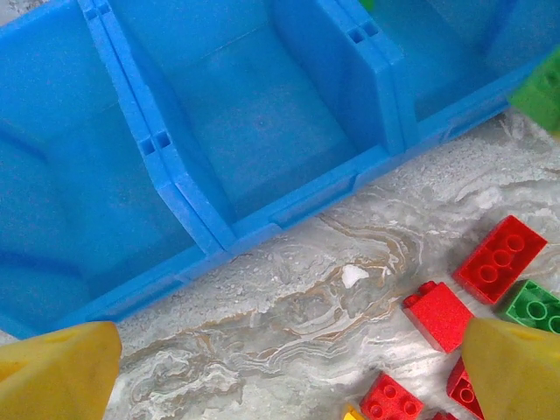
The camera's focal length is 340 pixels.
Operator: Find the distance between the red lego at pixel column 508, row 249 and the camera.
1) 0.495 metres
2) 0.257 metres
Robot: 2
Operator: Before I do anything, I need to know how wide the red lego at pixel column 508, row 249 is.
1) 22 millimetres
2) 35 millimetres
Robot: 2
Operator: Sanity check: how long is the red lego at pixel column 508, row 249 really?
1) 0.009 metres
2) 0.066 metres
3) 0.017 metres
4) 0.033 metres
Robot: 2
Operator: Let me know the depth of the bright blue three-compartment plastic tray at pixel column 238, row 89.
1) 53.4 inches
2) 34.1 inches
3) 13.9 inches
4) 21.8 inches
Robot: 3
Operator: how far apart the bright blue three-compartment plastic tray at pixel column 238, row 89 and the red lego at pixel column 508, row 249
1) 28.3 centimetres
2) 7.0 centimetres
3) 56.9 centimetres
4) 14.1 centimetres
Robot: 1
